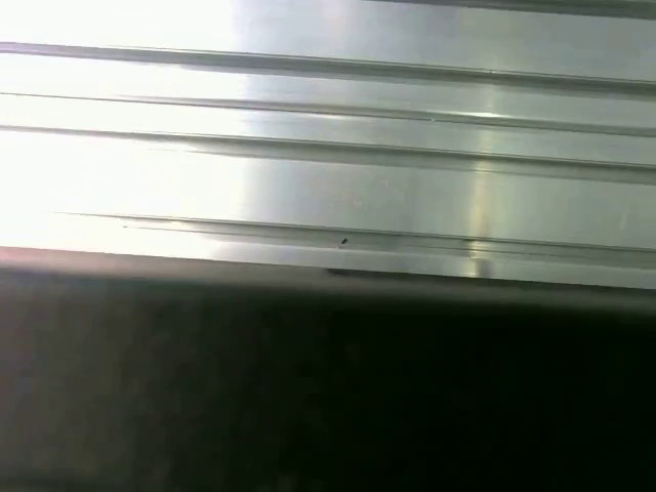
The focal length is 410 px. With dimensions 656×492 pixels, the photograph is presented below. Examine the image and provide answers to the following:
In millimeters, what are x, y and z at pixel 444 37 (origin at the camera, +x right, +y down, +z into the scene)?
(56, -101, 190)

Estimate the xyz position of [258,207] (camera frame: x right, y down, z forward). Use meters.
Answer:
(-0.031, -0.020, 0.189)

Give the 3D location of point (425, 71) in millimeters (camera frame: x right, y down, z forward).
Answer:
(47, -85, 190)

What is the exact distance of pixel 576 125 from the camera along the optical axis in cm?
18.7

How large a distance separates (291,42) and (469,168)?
0.102 metres

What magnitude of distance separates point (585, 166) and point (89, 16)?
0.241 m

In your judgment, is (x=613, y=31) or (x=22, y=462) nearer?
(x=22, y=462)

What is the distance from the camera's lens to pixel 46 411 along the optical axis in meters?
0.170

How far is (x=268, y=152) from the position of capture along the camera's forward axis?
0.190m

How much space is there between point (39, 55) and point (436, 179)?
0.195m

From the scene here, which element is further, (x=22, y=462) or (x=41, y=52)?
(x=41, y=52)

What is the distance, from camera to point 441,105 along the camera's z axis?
0.189 metres

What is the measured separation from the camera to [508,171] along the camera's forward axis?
0.186 m

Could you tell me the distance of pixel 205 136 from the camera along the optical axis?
19.0 centimetres

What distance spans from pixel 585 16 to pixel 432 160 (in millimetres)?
101

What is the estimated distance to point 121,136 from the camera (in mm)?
191

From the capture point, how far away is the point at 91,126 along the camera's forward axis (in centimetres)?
19.0

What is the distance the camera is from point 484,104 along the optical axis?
189mm

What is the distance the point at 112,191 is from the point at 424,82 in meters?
0.156

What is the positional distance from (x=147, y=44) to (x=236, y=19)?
0.142 ft
